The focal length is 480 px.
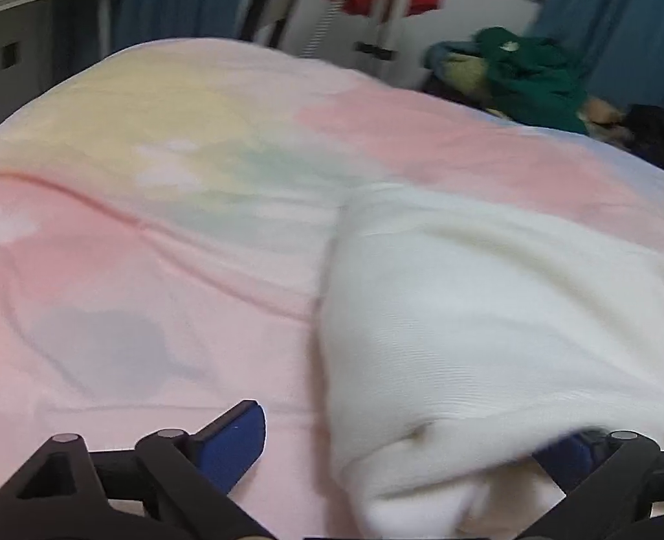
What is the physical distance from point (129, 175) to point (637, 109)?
1618 mm

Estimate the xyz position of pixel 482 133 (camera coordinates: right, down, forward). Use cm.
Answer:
(20.4, -19.1, 62.9)

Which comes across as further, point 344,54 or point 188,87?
point 344,54

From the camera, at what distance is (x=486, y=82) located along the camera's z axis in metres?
1.285

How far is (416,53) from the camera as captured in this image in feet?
5.482

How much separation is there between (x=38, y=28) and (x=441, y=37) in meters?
1.632

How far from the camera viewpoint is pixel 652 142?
1.224m

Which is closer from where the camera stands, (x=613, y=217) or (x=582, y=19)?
(x=613, y=217)

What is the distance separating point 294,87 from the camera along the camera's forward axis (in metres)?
0.587

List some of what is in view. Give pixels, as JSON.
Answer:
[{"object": "white sweatshirt", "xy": [522, 308]}]

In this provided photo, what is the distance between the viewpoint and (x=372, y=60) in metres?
1.191

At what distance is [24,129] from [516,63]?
4.323ft

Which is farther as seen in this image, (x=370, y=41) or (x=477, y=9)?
(x=477, y=9)

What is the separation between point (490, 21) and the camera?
5.134ft

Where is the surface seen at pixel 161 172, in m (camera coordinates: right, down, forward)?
(-0.141, -0.080, 0.375)

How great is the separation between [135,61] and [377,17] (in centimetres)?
91.8

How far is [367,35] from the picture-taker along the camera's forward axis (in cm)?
130.9

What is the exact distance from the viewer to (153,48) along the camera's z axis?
2.009 ft
